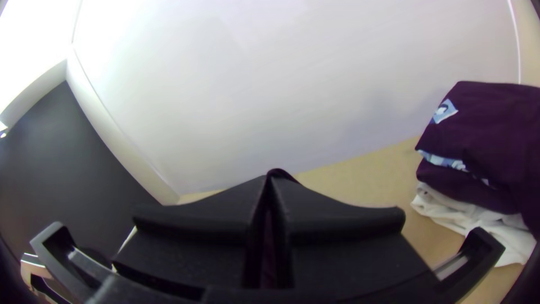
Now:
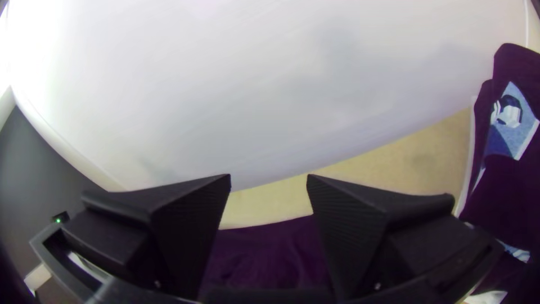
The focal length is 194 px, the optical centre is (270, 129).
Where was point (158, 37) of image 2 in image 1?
[261, 64]
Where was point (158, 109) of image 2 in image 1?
[243, 113]
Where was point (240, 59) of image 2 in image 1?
[312, 89]
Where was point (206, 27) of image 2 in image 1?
[295, 66]
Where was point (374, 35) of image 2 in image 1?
[390, 82]
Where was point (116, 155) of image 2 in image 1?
[179, 148]
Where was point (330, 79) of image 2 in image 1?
[363, 107]
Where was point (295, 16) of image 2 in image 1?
[347, 68]
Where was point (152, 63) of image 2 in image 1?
[251, 80]
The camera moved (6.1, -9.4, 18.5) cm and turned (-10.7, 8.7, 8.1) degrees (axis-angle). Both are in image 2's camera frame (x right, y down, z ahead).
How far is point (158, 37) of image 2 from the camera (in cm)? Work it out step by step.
In image 1: (261, 64)
Lens distortion: too large to triangulate
Depth ≈ 25.6 cm
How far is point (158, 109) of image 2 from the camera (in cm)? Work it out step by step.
In image 1: (243, 113)
Lens distortion: too large to triangulate
Depth ≈ 37.3 cm
